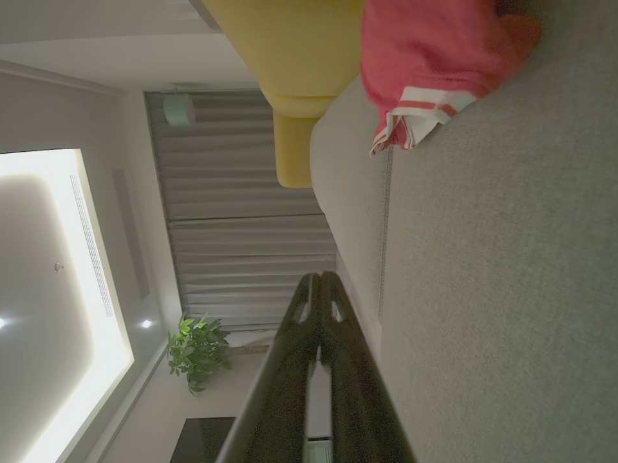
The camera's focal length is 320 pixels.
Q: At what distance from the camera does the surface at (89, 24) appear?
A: 1.60 m.
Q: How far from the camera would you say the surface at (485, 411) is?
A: 0.18 m.
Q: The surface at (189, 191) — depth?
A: 3.73 m.
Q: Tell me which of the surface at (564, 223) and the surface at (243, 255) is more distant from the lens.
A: The surface at (243, 255).
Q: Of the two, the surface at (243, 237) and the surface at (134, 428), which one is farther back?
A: The surface at (243, 237).
